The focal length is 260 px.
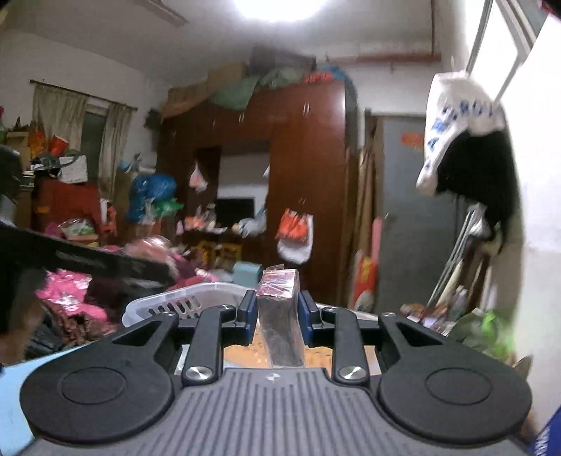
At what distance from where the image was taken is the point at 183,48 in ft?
8.89

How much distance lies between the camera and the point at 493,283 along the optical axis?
95.4cm

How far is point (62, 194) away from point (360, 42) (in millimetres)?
3854

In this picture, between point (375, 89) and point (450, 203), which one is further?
point (375, 89)

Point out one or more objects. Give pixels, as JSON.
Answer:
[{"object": "stiff red box", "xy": [278, 284]}]

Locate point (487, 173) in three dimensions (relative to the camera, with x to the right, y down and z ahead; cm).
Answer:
(86.6, -25.5, 80.3)

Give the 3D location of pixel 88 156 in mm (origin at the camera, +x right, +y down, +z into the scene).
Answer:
(-2609, -1079, 2784)

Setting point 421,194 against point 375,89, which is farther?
point 375,89

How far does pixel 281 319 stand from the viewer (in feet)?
0.42

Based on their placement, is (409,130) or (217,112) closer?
(409,130)

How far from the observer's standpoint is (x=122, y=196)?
10.279 ft

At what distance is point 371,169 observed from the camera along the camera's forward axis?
2.49 m

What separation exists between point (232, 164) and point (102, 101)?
2.28 meters

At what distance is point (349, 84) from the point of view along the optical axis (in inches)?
92.39

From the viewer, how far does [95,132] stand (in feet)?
9.26

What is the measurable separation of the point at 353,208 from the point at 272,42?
2302mm

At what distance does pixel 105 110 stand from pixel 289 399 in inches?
166.31

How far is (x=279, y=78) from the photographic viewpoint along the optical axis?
244.2cm
